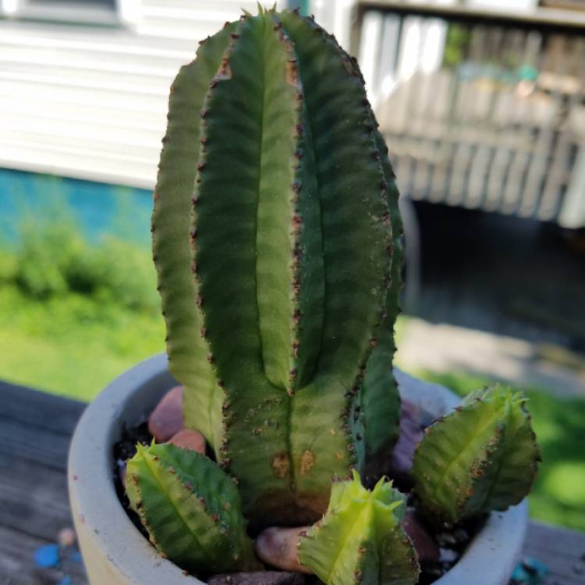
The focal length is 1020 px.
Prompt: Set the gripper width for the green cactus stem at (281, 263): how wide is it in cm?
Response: about 5.6 centimeters

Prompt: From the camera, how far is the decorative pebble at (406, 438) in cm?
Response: about 29.2 centimeters

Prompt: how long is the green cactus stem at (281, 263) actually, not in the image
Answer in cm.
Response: about 12.1 centimeters

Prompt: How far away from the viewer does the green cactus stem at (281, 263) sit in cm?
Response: about 23.4 centimeters

